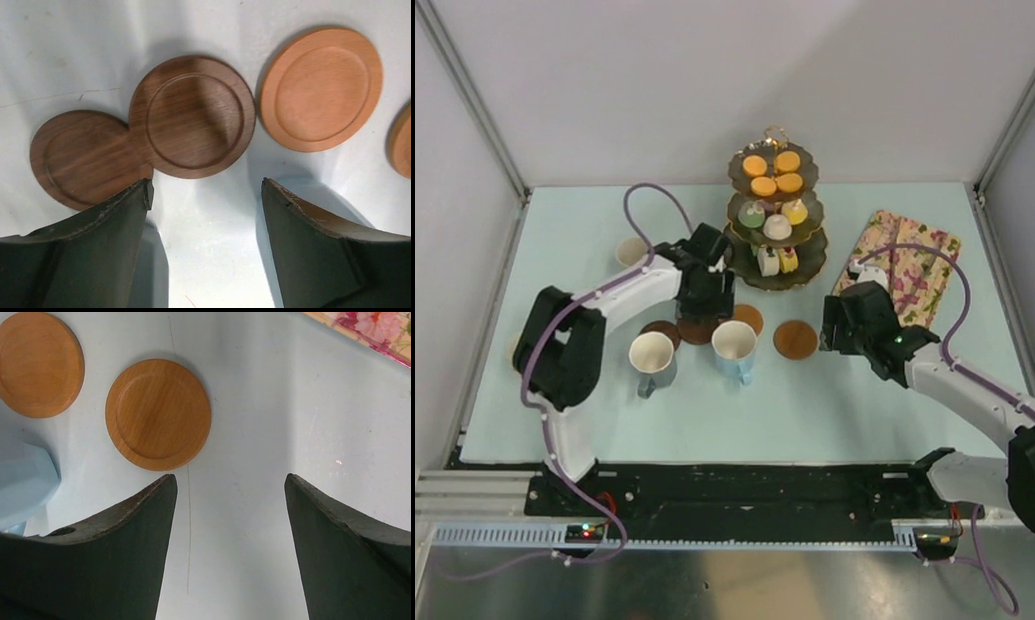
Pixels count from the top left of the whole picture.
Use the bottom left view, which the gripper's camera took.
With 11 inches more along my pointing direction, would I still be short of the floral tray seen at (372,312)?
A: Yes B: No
B
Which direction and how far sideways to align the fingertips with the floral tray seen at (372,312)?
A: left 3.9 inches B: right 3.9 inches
B
